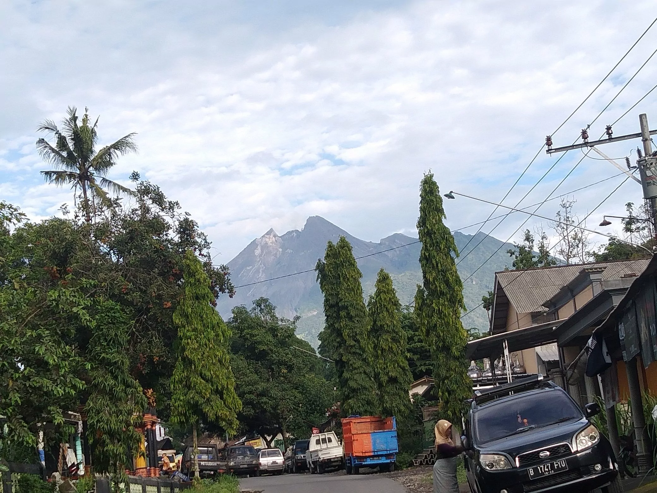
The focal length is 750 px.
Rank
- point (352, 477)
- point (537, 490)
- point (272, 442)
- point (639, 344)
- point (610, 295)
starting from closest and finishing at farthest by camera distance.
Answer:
point (537, 490)
point (639, 344)
point (610, 295)
point (352, 477)
point (272, 442)

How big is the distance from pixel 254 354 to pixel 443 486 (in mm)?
49805

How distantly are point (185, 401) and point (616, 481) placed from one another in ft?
55.3

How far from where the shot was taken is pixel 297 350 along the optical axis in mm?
61438

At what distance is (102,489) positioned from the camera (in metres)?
14.4

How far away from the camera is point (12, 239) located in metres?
23.9

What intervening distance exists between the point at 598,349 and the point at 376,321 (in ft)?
64.5

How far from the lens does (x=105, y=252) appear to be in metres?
27.5

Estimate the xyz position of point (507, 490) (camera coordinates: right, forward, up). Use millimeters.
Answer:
(2409, 10102, -3291)

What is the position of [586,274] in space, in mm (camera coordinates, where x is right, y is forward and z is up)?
(10880, 31562, -1165)

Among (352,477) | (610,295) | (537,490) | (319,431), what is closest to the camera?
(537,490)

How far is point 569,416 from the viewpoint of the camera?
11.3 m

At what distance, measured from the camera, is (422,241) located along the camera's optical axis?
2948 cm

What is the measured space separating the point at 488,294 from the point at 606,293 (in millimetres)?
55966

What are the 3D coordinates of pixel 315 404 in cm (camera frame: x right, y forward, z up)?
(-101, 5903, -1243)

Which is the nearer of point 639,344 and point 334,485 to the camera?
point 639,344

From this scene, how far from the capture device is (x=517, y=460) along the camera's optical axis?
1014 cm

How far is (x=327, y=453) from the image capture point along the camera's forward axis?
36281 millimetres

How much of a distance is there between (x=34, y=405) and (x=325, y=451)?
25009 millimetres

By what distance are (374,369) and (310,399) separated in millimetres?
24672

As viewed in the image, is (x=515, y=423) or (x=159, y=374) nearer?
(x=515, y=423)

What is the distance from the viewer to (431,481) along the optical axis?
21.8 m

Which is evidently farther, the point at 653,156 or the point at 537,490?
the point at 653,156
